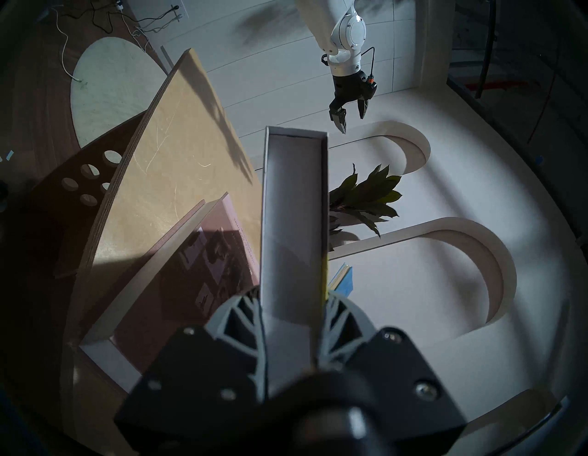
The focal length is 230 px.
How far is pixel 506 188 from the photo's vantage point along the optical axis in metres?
1.548

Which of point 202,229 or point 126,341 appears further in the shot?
point 202,229

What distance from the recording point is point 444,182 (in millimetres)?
1708

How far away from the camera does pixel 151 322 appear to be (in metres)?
0.130

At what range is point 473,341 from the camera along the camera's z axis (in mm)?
1122

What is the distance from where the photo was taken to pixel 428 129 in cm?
204.8

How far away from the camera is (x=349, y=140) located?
7.908 ft

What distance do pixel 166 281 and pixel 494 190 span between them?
7.449 ft

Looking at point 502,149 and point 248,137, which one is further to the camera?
point 248,137

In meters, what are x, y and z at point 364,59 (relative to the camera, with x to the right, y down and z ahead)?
(0.757, -1.733, 2.063)

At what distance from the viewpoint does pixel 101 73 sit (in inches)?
38.25

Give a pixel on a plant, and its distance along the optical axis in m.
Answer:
[366,197], 1.463 m

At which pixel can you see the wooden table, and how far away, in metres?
(165,142), 0.274 metres

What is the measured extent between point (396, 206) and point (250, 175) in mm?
1358

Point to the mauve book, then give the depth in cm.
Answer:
(178, 286), 16.8 cm

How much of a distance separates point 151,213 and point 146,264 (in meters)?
0.059

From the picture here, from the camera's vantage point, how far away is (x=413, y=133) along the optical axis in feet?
7.020

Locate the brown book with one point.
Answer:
[294, 207]

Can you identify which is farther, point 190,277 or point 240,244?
point 240,244

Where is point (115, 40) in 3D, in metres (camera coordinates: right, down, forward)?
(-1.159, -1.248, 1.091)

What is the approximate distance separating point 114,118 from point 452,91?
3300 mm
